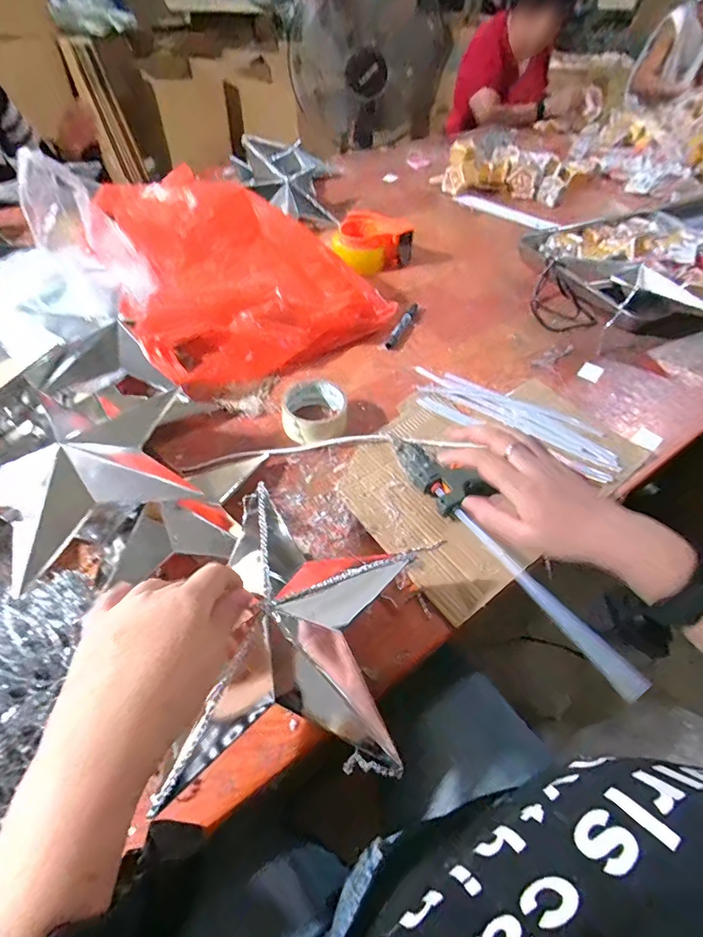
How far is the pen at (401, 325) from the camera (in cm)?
75.7
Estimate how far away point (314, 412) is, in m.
0.575
